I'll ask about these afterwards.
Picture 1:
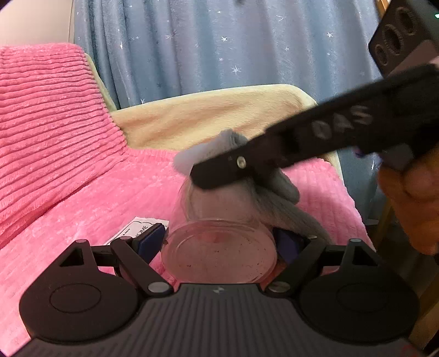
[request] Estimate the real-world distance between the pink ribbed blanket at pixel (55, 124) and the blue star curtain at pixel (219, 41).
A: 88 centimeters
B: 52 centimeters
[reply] B
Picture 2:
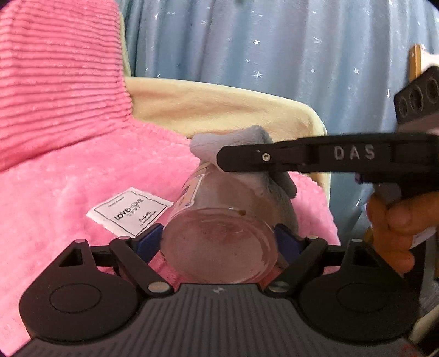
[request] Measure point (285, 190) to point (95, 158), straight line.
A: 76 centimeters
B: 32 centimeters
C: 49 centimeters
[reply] B
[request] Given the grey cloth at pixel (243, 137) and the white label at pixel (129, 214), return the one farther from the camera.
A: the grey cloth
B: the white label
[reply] B
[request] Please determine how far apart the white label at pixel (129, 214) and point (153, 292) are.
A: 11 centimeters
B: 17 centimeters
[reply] B
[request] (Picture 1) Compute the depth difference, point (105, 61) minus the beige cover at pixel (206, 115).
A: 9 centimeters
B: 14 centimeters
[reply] A
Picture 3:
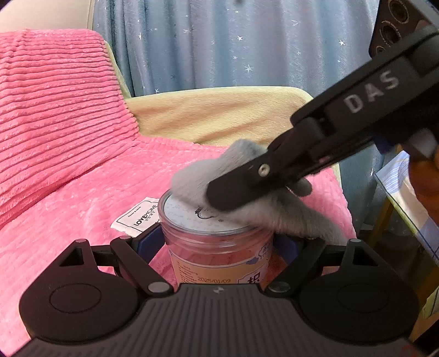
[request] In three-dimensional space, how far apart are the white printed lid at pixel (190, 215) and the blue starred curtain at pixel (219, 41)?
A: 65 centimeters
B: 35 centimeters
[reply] A
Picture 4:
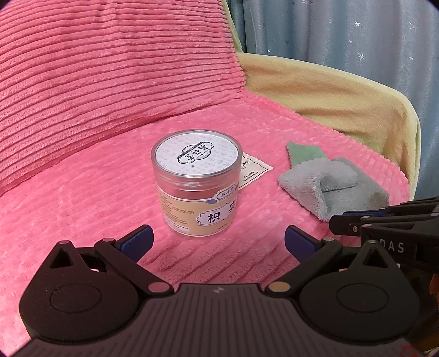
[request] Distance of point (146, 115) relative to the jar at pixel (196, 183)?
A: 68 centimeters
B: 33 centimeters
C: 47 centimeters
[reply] B
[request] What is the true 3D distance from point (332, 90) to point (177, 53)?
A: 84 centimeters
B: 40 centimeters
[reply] B
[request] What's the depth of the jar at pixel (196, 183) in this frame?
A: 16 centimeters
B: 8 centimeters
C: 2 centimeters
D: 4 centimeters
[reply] A
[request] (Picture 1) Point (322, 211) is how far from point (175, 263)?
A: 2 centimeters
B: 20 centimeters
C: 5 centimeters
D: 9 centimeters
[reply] B
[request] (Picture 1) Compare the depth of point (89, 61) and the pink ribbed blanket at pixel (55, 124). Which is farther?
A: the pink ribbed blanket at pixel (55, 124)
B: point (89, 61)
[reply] B
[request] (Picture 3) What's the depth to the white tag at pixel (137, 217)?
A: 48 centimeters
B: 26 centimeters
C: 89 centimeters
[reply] B
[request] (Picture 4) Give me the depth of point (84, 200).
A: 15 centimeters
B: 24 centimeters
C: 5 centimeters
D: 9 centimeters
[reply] B
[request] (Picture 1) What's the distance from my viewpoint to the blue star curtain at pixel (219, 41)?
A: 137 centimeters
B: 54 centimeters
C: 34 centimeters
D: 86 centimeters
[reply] B
